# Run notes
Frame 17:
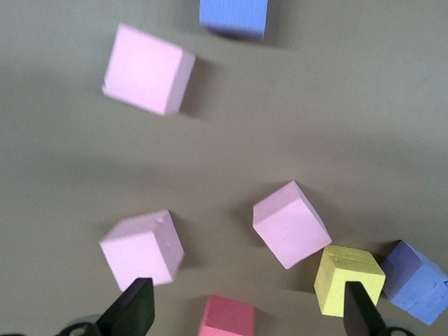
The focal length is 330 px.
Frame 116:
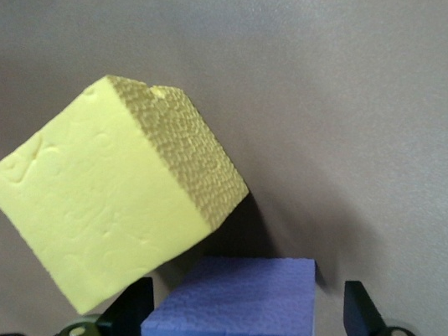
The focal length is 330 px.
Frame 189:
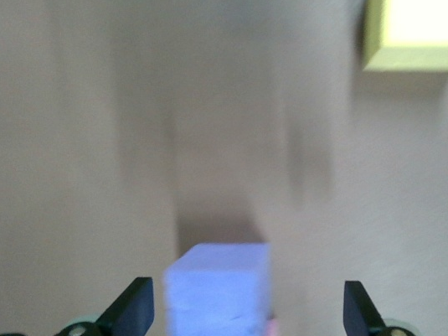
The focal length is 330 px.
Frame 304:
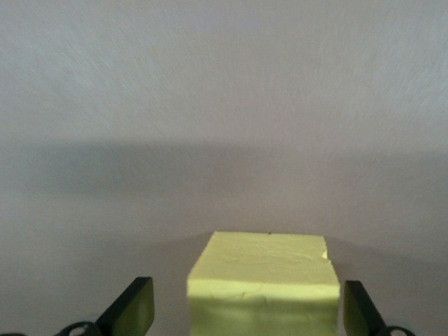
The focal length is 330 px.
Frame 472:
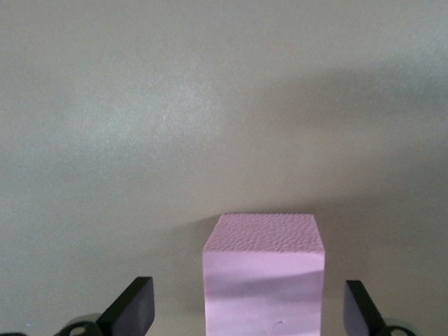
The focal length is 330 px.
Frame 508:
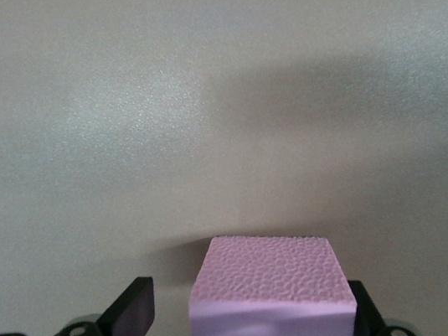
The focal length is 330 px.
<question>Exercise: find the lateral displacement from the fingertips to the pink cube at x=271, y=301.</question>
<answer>For the pink cube at x=271, y=301: 1.1 centimeters to the right.</answer>
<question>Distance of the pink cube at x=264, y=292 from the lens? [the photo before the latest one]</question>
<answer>Estimated at 16.1 centimeters.</answer>
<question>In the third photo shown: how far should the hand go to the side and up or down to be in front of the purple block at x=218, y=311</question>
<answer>Move 2.0 centimeters to the left and 2.0 centimeters down.</answer>
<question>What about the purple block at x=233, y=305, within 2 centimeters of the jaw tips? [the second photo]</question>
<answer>no</answer>
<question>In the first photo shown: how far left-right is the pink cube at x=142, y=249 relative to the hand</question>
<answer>Estimate: 12.4 centimeters to the left.</answer>
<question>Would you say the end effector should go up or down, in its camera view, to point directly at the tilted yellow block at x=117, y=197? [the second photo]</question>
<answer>Go up.</answer>
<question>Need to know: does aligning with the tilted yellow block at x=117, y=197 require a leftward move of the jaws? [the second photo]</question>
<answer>yes</answer>
